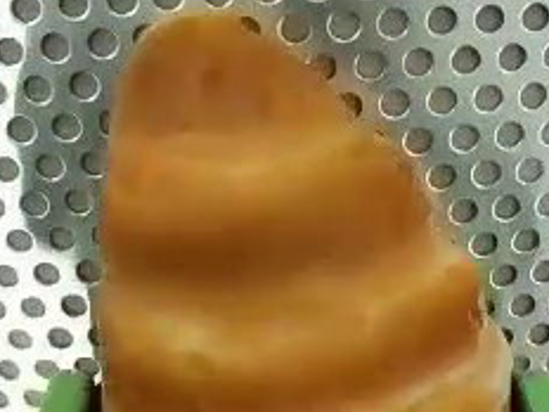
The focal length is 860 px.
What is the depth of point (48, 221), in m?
0.149
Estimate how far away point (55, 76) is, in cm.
13.9
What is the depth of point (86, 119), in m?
0.142
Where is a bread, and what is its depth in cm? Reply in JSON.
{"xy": [306, 363], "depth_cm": 11.4}
